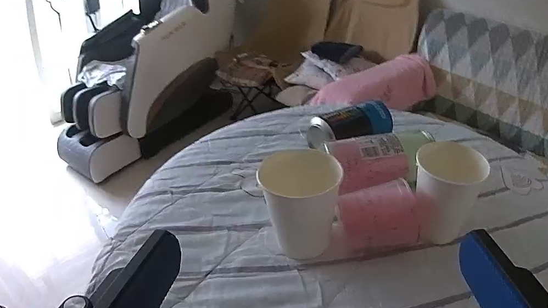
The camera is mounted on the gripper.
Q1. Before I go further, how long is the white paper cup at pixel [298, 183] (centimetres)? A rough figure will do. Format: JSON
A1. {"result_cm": 10}

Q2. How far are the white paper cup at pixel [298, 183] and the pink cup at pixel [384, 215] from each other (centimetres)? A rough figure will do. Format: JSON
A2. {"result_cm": 8}

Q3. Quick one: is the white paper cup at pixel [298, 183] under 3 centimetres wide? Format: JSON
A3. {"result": false}

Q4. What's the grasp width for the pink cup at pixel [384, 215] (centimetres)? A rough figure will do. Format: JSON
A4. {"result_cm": 7}

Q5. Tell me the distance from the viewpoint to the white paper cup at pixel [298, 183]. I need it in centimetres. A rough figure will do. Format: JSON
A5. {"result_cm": 29}

